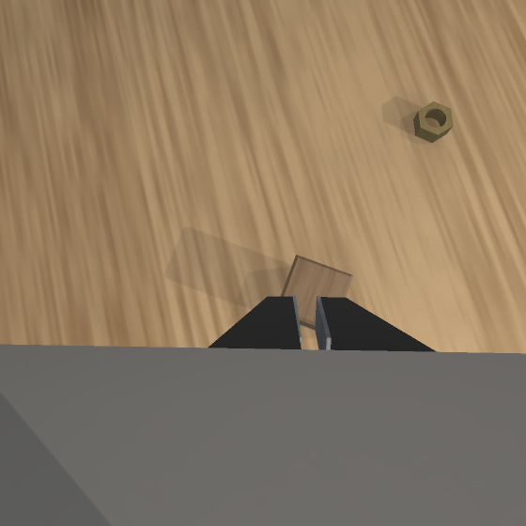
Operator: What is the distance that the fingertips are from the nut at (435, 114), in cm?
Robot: 15.1 cm
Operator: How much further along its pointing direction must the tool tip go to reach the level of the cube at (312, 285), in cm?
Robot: 5.7 cm
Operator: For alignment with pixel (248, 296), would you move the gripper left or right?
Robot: Left
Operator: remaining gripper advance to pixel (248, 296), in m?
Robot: 0.078 m
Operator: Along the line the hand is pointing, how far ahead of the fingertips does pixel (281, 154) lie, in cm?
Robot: 11.6 cm
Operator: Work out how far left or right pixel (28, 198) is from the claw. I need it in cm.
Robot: Left: 13.5 cm
